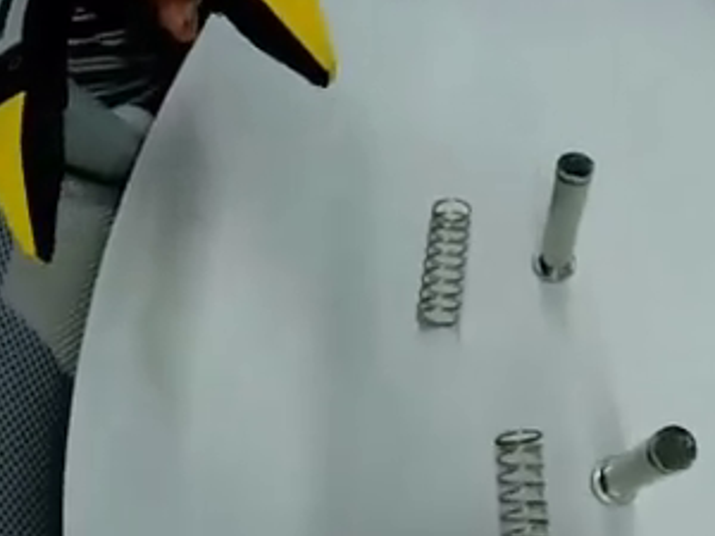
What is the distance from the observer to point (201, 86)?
31.1cm

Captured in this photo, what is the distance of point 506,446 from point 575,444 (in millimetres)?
23

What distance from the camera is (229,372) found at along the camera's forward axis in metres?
0.19

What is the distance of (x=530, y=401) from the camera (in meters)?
0.16

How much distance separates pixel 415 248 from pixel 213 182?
0.12 m

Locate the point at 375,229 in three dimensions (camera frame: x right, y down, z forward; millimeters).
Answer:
(7, -16, 212)

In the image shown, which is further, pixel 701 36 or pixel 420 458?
pixel 701 36

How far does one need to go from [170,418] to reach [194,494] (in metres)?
0.03

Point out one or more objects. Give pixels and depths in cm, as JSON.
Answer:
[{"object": "pin", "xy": [644, 465], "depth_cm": 9.7}]

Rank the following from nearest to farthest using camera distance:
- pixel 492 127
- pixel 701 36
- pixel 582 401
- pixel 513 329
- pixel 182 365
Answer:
pixel 582 401
pixel 513 329
pixel 182 365
pixel 492 127
pixel 701 36

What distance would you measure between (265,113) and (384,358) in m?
0.17

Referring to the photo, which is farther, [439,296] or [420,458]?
[439,296]

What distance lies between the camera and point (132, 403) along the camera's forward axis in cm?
19.5

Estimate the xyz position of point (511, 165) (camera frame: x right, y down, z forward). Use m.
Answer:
(0.067, -0.048, 0.217)

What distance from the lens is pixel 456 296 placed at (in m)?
0.18

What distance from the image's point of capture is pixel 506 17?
290 millimetres

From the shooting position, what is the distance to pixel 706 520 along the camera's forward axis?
12.0cm

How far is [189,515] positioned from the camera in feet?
0.54
